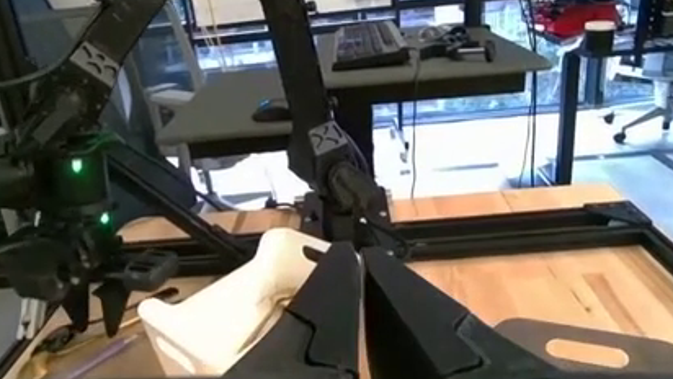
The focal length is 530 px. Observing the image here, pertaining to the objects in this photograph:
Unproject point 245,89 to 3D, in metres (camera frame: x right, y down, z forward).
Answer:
(-0.239, -0.264, 1.374)

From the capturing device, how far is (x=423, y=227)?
722 millimetres

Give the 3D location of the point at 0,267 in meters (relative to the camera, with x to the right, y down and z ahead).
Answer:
(-0.299, 0.069, 0.459)

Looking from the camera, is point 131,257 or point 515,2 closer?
point 131,257

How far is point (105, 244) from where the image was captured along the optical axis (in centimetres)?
52.4

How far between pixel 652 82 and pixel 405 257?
3171 millimetres

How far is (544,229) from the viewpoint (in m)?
0.69

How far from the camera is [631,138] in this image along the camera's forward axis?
3.21 metres

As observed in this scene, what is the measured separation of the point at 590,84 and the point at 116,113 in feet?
9.72

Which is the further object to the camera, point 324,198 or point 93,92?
point 324,198

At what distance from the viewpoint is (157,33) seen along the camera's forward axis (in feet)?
6.90

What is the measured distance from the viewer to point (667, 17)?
6.310 feet

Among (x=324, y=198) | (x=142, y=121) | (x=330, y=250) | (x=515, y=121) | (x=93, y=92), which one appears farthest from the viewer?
(x=515, y=121)

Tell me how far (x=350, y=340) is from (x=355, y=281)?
20 millimetres

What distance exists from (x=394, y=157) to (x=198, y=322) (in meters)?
2.69

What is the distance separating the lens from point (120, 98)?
220.3 cm

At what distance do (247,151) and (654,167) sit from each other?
253.6 centimetres

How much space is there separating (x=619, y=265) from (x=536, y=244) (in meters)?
0.09

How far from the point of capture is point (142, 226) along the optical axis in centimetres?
80.8

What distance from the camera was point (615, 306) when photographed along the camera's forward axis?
0.56 meters

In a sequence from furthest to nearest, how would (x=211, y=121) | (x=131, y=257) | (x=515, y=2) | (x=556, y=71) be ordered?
1. (x=515, y=2)
2. (x=556, y=71)
3. (x=211, y=121)
4. (x=131, y=257)

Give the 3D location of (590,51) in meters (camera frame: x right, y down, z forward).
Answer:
(1.023, -0.558, 2.147)

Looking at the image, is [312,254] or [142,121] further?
[142,121]
